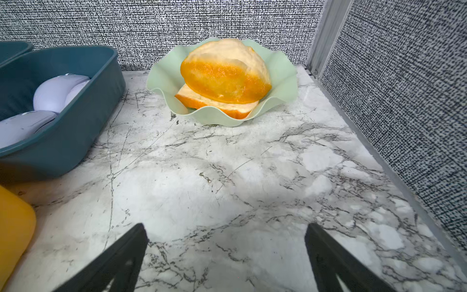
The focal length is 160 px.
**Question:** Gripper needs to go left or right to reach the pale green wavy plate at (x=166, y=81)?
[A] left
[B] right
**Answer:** A

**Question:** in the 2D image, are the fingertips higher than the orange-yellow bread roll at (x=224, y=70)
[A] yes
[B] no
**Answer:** B

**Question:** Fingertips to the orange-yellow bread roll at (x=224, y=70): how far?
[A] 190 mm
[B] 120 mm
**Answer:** A

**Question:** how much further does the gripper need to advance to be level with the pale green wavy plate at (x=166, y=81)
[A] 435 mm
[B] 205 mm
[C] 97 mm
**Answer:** B

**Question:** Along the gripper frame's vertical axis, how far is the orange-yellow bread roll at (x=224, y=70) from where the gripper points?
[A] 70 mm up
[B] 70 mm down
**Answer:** A

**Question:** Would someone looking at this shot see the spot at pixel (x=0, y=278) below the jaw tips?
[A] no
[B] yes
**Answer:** B

